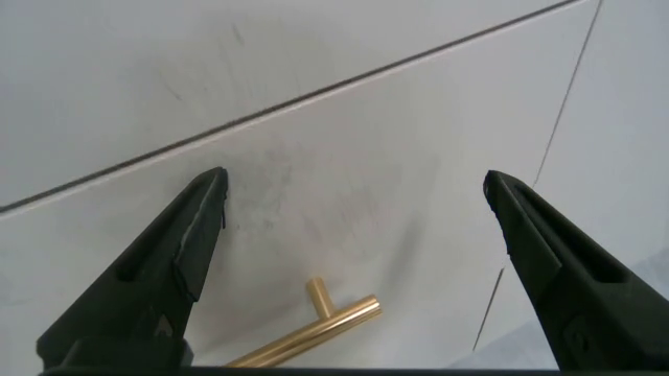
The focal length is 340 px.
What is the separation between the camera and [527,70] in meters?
0.200

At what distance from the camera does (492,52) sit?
0.602 ft

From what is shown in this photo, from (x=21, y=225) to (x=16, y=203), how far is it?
0.42 inches

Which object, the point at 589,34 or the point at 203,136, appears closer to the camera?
the point at 203,136

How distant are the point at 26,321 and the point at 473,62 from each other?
251 mm

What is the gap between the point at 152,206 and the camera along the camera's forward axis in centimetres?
14.8

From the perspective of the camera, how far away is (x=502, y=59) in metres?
0.188

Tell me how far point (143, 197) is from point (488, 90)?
18.9 centimetres

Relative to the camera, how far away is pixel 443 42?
0.552 ft

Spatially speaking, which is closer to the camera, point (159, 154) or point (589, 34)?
point (159, 154)

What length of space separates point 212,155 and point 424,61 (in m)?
0.112

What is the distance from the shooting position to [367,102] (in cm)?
16.8

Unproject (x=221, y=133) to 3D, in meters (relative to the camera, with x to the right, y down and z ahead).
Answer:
(-0.048, -0.023, 0.147)

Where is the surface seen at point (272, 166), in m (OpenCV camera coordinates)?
(-0.029, -0.010, 0.164)

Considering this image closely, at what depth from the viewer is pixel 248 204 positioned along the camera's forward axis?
16.7cm

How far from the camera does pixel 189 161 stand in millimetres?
147

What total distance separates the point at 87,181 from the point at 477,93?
0.644 ft

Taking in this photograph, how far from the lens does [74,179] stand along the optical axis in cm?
13.3

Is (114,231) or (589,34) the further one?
(589,34)

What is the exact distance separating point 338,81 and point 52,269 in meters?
0.151

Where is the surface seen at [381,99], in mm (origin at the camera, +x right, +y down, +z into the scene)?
(24, -44, 170)
